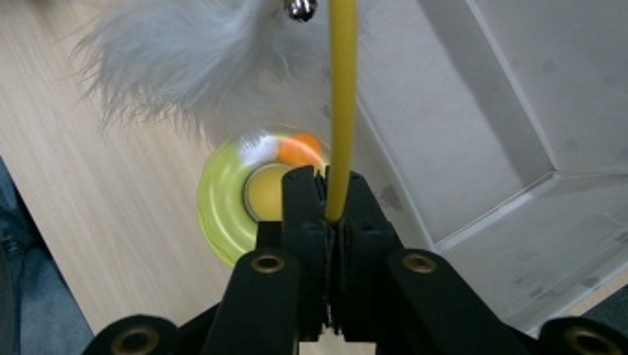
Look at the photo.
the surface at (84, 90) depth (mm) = 407
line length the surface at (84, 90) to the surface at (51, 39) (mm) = 65
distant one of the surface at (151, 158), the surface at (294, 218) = surface at (151, 158)
